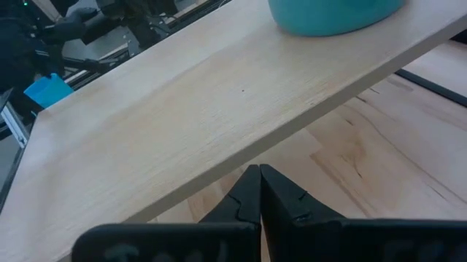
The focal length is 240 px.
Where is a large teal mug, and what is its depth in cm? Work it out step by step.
Location: (309, 17)
Endpoints: (273, 18), (384, 18)
Size in pixels = 384 - 273 = 111 px
Actual size ≈ 7.4 cm
Depth = focal length * actual size / size in pixels = 240 * 7.4 / 111 = 16.0 cm
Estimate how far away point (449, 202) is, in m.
0.194
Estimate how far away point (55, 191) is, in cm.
16.0
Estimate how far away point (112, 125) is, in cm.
18.7
